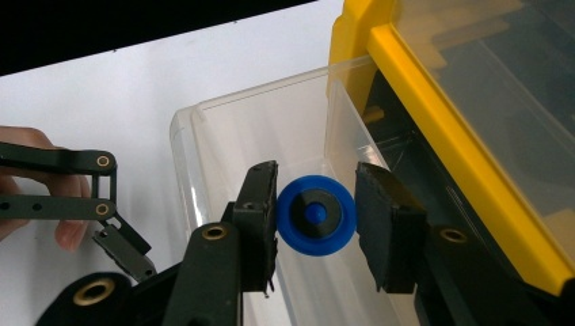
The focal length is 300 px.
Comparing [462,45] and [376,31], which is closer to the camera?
[462,45]

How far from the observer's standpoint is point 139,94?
0.271 m

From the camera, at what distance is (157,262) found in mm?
198

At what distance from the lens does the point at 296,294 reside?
18.8 centimetres

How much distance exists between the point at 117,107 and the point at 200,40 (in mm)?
109

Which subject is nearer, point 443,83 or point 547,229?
point 547,229

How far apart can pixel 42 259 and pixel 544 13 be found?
0.930 ft

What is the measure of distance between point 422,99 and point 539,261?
0.203 ft

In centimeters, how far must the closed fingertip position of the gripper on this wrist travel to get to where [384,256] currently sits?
4.6

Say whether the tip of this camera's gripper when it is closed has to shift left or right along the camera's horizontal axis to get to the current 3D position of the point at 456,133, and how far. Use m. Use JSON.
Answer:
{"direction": "right", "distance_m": 0.050}

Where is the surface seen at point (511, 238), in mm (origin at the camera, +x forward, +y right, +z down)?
(87, 67, 22)

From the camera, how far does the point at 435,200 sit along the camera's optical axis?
0.201 m

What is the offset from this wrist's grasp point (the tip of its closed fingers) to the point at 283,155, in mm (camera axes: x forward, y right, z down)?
(85, -12, -11)

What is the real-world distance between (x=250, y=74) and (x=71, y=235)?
0.195 meters

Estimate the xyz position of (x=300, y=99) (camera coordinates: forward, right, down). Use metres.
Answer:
(0.149, 0.007, -0.032)

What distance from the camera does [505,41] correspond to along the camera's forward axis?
3.19 inches

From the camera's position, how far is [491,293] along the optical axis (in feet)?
0.162

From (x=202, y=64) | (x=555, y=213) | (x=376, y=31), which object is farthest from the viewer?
(x=202, y=64)

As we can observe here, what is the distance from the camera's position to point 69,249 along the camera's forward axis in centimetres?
15.3

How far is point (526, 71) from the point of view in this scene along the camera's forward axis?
7.7cm

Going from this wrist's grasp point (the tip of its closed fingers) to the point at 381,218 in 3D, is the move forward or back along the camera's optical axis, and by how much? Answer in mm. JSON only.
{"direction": "back", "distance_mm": 39}

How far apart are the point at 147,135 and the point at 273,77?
0.405ft

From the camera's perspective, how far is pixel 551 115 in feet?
0.243

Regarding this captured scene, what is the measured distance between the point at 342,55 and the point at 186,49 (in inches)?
8.19

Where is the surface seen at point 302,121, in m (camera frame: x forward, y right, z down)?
(0.168, 0.009, -0.023)

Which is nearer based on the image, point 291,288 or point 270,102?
point 270,102

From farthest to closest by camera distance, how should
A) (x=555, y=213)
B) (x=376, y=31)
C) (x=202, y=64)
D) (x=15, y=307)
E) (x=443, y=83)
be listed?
(x=202, y=64) → (x=15, y=307) → (x=376, y=31) → (x=443, y=83) → (x=555, y=213)
